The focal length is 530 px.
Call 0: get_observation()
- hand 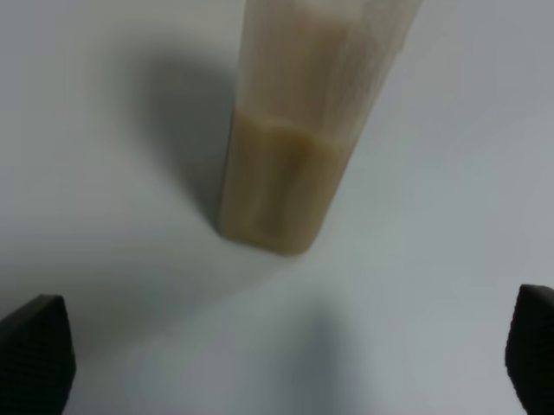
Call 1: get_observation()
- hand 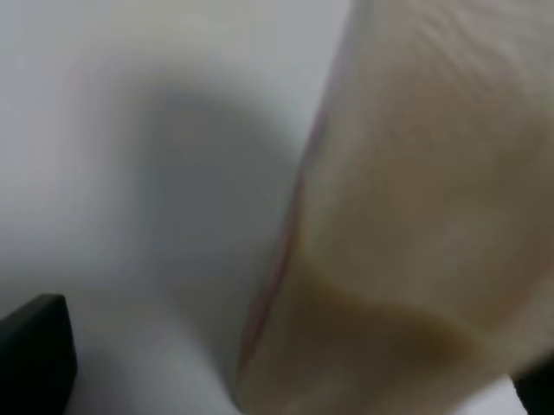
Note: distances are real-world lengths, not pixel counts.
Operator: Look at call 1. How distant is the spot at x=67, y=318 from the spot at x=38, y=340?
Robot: about 14 mm
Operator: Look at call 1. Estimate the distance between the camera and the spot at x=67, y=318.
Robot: about 116 mm
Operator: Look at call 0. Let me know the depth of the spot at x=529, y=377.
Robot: about 114 mm
